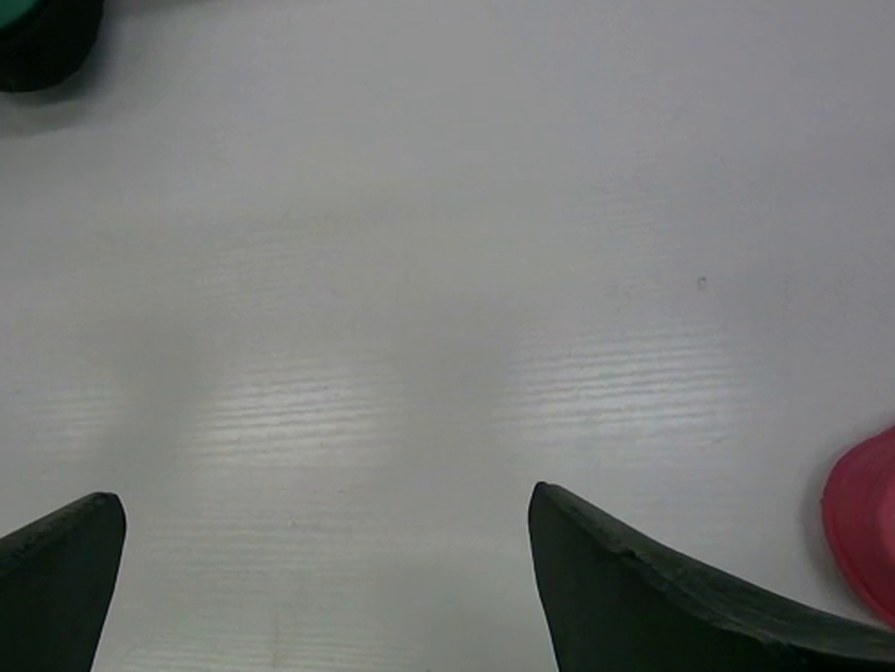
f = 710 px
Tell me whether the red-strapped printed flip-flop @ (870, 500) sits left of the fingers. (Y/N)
N
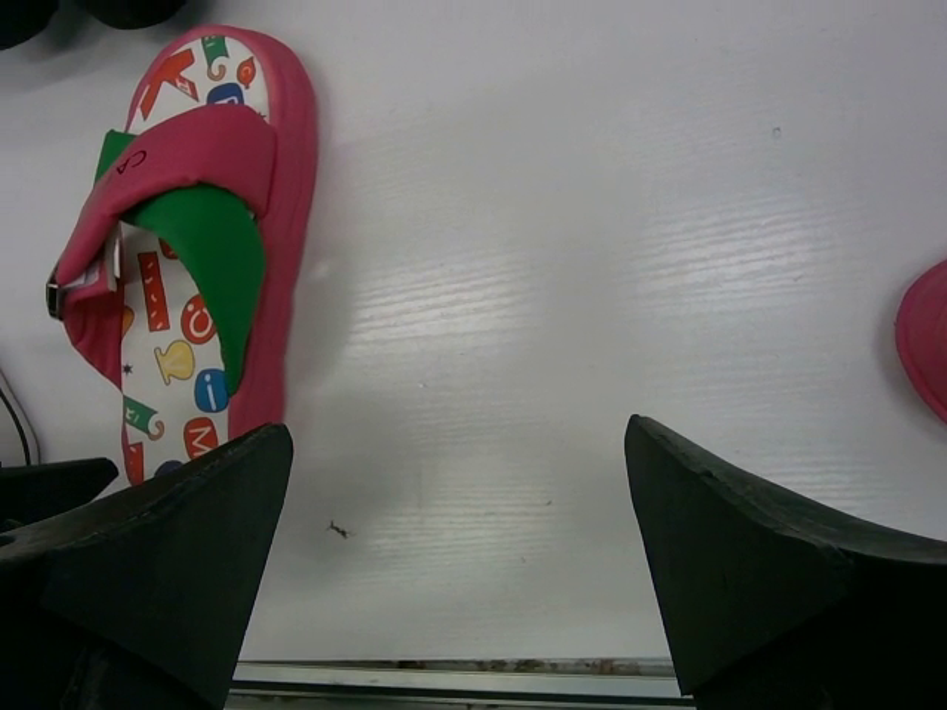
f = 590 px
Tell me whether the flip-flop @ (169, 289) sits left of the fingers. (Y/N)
Y
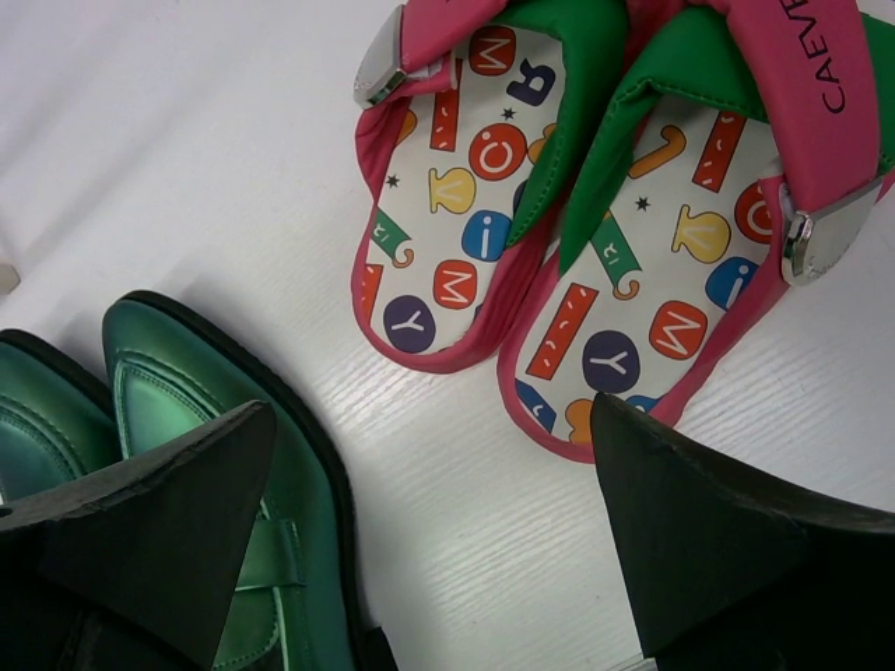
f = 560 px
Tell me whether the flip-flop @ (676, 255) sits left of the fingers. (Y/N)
N
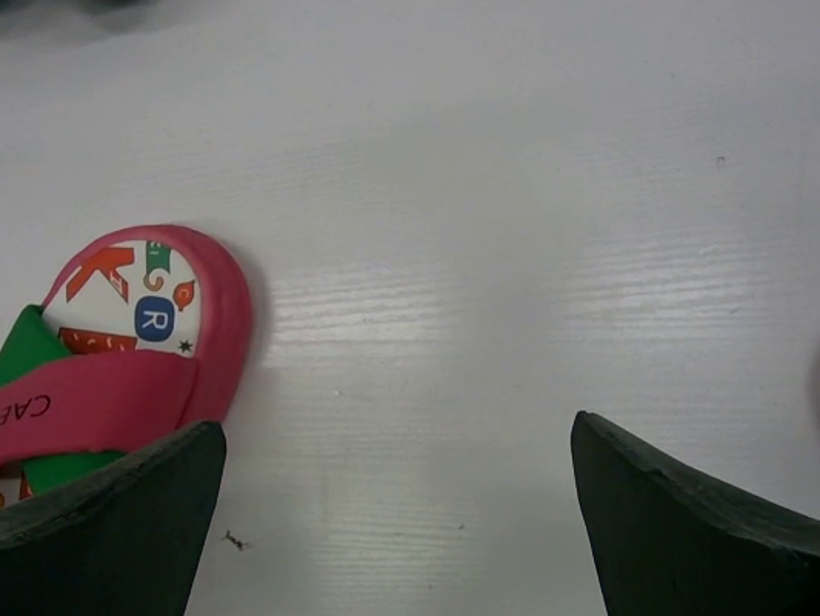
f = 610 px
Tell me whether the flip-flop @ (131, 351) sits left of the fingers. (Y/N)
Y
